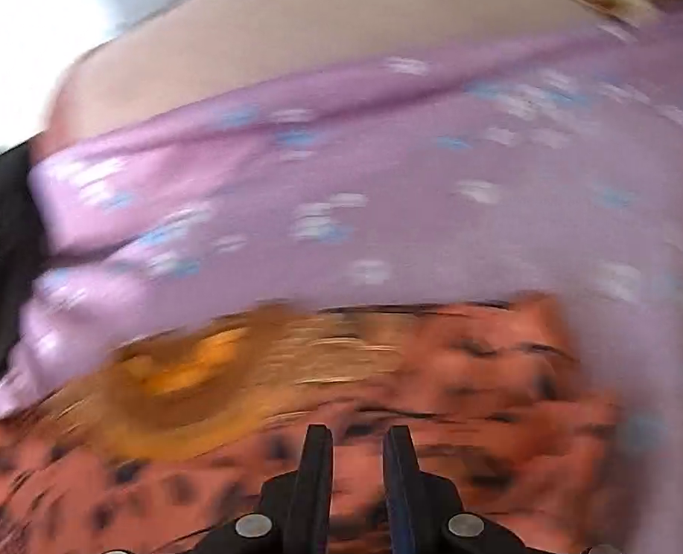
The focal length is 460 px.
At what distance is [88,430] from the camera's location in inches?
9.74

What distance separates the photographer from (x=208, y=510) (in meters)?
0.185

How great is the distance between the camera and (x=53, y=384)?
29.9 centimetres

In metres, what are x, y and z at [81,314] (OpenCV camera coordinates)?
(-0.223, 0.028, 0.347)

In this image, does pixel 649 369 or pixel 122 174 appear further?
pixel 122 174

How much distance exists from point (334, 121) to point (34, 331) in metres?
0.335

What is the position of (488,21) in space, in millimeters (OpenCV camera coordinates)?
(134, -241, 363)

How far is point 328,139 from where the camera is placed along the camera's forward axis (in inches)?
14.61

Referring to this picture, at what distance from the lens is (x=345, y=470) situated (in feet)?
0.554

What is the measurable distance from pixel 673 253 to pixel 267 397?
21.9 centimetres

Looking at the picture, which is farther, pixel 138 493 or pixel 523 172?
pixel 523 172

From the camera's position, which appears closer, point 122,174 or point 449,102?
point 449,102

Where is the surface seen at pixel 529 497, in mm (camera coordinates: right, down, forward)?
(64, 74, 133)

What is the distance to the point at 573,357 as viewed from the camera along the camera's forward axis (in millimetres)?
180

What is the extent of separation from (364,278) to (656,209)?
0.572 ft

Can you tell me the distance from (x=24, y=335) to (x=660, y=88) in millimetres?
603

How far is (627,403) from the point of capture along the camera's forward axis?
15.6 cm

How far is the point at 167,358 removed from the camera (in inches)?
10.25

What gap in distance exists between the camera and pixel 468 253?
245 mm

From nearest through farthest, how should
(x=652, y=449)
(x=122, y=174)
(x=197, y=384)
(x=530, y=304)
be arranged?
(x=652, y=449) → (x=530, y=304) → (x=197, y=384) → (x=122, y=174)

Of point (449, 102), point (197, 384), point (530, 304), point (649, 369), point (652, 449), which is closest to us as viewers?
point (652, 449)

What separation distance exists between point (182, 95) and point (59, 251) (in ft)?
0.738

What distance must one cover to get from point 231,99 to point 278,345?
0.256 meters
